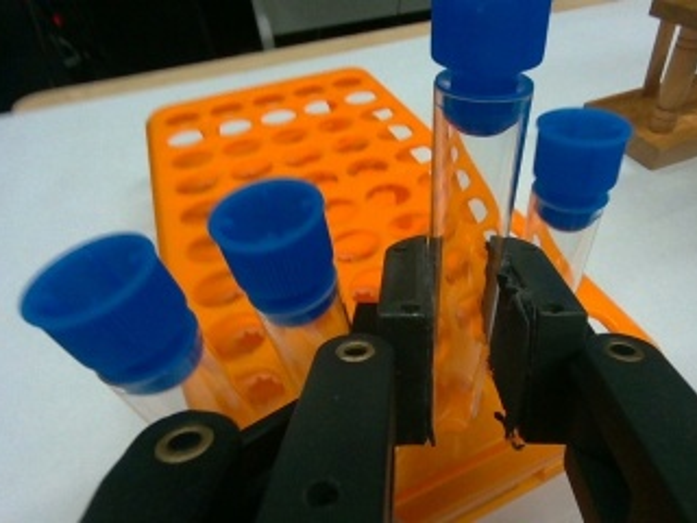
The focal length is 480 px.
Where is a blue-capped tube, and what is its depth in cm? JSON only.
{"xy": [584, 136], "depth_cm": 7.9}
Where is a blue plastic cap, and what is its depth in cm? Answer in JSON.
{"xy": [129, 343], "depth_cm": 5.9}
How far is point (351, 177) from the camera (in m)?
0.197
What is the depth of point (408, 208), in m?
0.180
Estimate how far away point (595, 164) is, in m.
0.082
